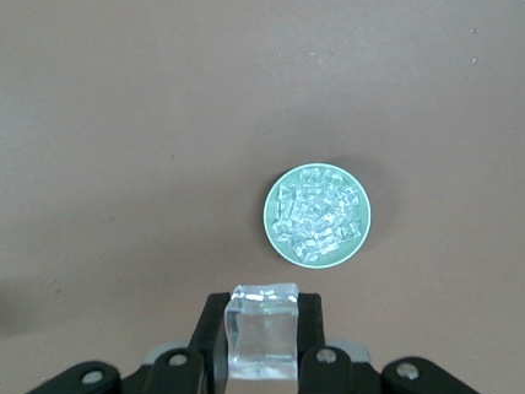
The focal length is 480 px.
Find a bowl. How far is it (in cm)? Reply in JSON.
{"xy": [318, 216], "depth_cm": 60.7}
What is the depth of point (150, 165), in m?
0.64
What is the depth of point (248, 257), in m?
0.65
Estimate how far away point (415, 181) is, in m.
0.64
